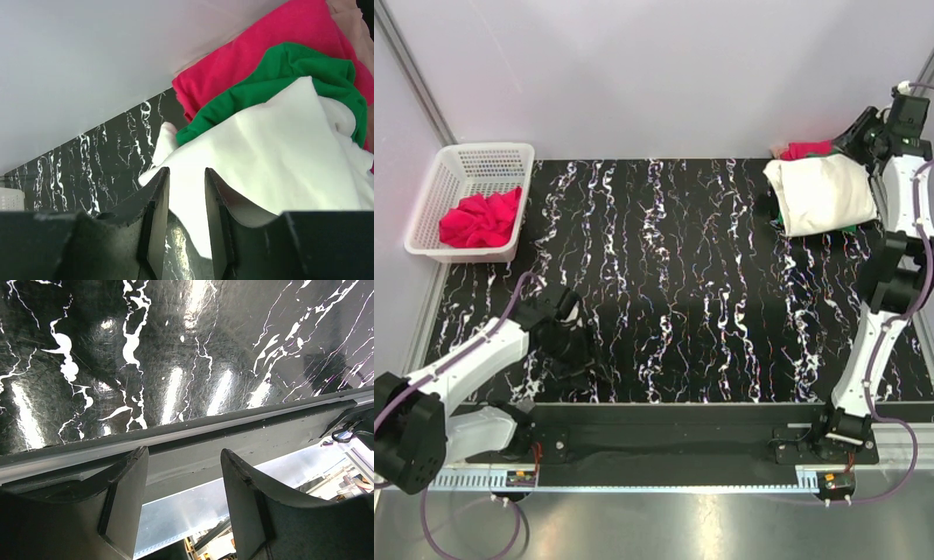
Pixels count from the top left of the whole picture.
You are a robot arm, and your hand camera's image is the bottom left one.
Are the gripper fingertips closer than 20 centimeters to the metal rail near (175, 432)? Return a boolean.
true
